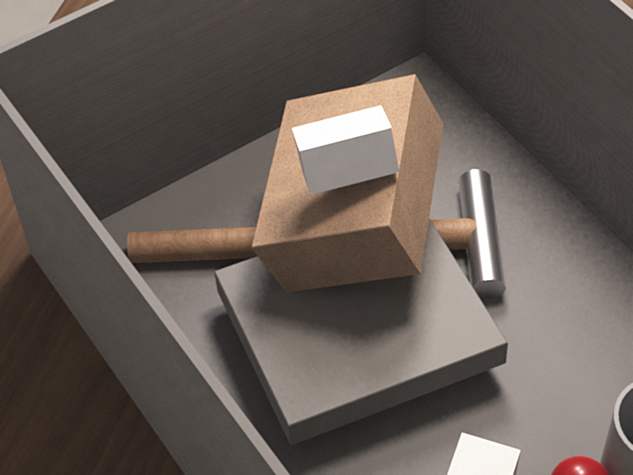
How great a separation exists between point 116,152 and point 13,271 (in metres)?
0.129

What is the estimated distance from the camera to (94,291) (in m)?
0.978

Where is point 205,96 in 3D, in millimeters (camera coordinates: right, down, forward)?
(-89, -113, 1130)

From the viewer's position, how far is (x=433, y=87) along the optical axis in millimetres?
1238

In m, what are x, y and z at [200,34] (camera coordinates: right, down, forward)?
(-0.089, -0.155, 1.078)

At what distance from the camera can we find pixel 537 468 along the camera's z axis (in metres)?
1.008

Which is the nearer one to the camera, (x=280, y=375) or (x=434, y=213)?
(x=280, y=375)

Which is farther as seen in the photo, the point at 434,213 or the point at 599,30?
the point at 434,213

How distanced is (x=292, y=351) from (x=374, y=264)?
8.7 centimetres

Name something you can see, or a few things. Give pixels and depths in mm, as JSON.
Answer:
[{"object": "box", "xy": [354, 214], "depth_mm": 989}]

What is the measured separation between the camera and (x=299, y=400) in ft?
3.258

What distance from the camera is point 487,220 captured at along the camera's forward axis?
3.653 feet

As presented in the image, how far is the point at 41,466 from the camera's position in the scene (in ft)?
3.362

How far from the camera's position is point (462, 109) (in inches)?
48.06

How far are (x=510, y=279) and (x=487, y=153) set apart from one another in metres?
0.131

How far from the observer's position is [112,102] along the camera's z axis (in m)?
1.072

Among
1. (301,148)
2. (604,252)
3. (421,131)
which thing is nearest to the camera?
(301,148)

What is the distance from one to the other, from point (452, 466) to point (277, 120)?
375 mm
